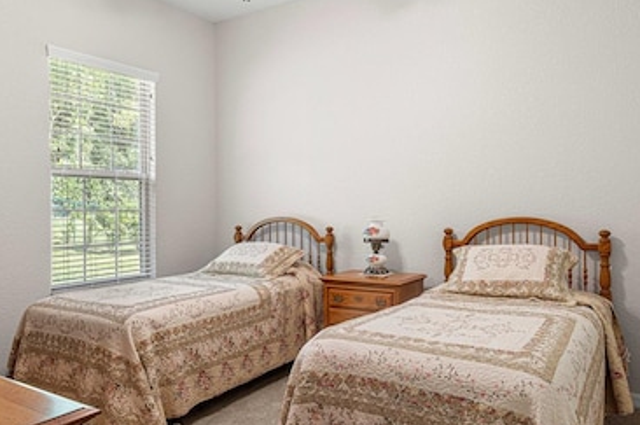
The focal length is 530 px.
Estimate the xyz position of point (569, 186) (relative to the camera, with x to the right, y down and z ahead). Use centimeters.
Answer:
(151, -16, 318)

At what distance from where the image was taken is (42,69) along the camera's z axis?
11.6ft

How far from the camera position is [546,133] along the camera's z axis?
3248mm

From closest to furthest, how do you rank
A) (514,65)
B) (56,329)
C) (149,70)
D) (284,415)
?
(284,415)
(56,329)
(514,65)
(149,70)

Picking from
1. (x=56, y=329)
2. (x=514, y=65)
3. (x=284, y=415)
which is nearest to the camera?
(x=284, y=415)

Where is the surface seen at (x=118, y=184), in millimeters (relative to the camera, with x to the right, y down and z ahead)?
(-1541, -217, 4114)

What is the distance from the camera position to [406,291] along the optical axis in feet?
11.3

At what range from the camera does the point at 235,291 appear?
328 centimetres

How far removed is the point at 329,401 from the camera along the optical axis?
1873 millimetres

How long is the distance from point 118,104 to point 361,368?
309 cm

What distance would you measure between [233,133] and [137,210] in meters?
1.07

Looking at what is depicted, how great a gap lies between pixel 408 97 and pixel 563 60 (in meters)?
1.04

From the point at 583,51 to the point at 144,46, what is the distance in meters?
3.16

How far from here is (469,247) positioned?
320 centimetres

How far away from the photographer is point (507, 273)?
9.41ft

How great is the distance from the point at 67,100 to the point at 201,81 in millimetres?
1273

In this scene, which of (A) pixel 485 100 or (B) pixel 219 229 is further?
(B) pixel 219 229

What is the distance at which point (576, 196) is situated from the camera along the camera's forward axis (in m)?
3.16

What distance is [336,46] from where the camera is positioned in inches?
162

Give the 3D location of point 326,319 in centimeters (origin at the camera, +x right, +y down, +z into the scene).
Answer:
(4, 72, 360)

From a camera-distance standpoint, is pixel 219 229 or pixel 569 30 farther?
pixel 219 229

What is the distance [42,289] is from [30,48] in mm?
1578

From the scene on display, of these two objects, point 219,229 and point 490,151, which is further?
point 219,229
